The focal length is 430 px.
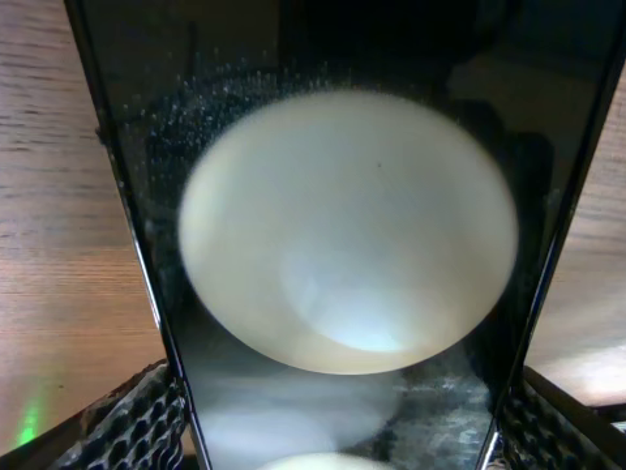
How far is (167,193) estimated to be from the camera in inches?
2.79

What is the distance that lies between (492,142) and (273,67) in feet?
0.117

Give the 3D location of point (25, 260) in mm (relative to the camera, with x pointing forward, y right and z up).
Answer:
(132, -85, -8)

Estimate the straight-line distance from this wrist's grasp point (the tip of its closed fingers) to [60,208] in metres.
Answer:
0.087

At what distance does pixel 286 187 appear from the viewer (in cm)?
7.0

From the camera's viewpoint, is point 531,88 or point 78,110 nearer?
point 531,88

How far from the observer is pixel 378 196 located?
7.1cm

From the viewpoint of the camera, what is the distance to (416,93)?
0.062 meters

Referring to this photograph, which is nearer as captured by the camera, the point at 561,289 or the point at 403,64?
the point at 403,64

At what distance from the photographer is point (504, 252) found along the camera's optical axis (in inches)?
2.96

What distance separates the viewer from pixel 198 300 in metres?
0.081

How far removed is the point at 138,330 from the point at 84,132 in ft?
0.332

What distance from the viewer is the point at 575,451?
6.5cm

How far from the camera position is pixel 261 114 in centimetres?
6.4

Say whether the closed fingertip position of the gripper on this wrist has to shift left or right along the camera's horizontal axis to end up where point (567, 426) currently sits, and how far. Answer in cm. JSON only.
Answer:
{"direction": "right", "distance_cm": 3.5}

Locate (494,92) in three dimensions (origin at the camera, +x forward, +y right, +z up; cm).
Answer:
(6.1, 2.7, 2.2)

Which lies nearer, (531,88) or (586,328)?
(531,88)

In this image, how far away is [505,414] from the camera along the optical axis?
0.302 ft

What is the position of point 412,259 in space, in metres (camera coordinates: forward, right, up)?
(0.076, 0.018, -0.004)

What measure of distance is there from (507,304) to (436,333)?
0.015 m

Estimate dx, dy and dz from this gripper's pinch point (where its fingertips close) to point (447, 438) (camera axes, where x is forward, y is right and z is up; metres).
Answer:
(0.003, 0.024, -0.014)

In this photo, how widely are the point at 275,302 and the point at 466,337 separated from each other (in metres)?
0.039

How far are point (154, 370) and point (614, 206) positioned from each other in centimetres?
15.6

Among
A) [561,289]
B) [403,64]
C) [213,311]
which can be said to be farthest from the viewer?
[561,289]

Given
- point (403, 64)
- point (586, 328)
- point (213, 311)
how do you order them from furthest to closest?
point (586, 328)
point (213, 311)
point (403, 64)

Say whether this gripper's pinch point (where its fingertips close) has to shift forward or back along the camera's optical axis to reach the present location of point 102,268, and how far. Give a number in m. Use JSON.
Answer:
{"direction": "forward", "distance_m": 0.045}

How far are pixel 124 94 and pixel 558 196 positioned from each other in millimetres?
71
